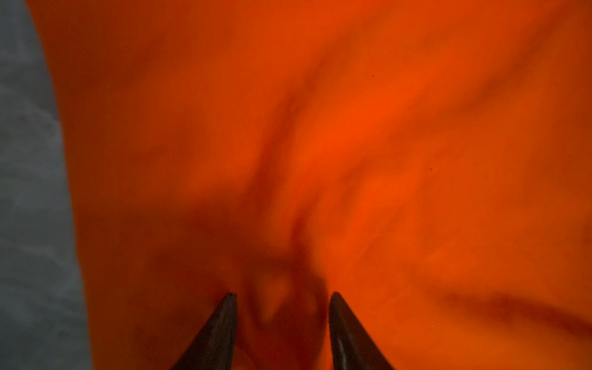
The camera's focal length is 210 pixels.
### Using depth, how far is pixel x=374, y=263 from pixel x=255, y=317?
2.4 inches.

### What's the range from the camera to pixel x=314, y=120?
3.7 inches.

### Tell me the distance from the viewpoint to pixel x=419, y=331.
3.9 inches.

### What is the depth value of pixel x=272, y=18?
3.8 inches.

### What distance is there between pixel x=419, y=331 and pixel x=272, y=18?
6.1 inches.

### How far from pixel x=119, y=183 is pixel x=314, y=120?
3.5 inches.

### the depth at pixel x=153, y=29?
3.6 inches.

